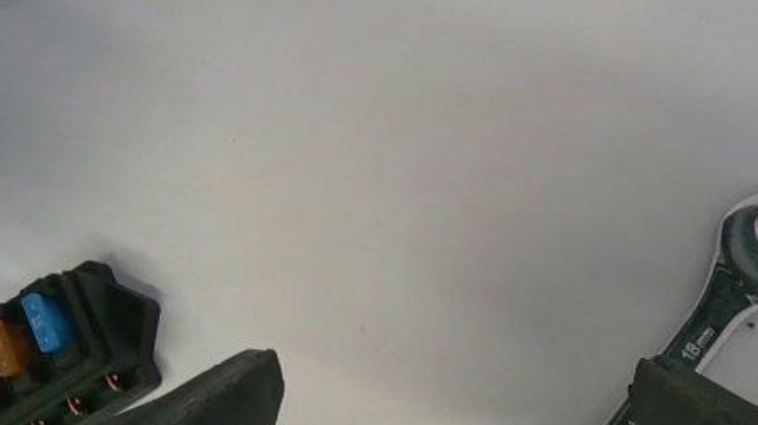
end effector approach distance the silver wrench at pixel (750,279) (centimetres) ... 5.4
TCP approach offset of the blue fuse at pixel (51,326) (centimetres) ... 3.9
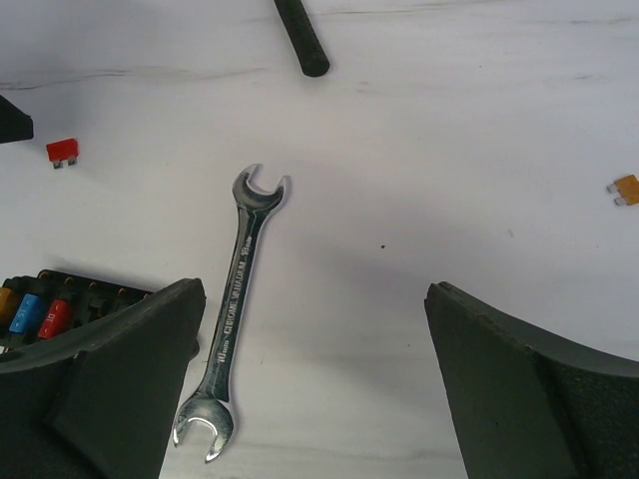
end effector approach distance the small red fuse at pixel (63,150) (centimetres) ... 13.6
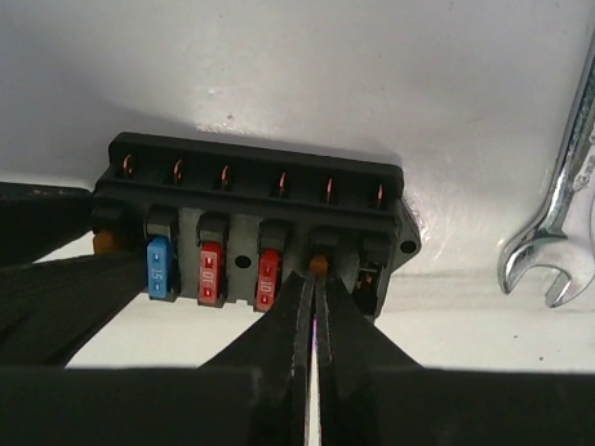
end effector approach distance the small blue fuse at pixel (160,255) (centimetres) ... 0.7
